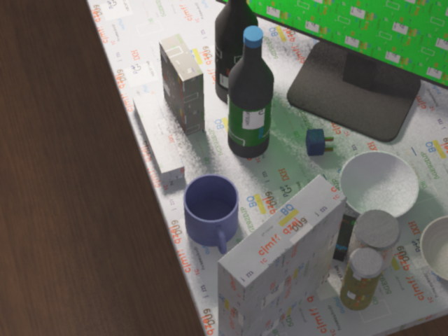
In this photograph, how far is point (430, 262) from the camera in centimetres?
149.4

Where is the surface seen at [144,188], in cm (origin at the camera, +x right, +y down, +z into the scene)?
(-21.7, 5.6, 244.5)

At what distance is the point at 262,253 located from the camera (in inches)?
47.57

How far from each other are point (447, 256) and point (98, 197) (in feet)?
3.84

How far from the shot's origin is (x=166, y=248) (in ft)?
7.71

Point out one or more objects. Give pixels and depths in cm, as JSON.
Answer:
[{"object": "box", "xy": [183, 84], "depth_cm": 150.2}]

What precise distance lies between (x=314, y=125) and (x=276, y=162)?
0.354ft

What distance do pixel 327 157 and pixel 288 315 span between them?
316 mm

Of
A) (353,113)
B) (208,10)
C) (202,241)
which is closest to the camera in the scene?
(202,241)

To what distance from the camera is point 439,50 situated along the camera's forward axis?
4.894ft

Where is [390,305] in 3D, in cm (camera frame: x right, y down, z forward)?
(27.2, 22.5, 146.5)

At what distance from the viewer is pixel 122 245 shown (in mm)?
2354

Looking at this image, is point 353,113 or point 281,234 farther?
point 353,113

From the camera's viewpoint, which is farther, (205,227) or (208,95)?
(208,95)

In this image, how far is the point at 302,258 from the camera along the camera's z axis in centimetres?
129.0

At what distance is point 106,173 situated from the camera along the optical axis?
247.0cm

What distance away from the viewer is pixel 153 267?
232.1cm

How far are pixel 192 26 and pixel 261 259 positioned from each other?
706 mm
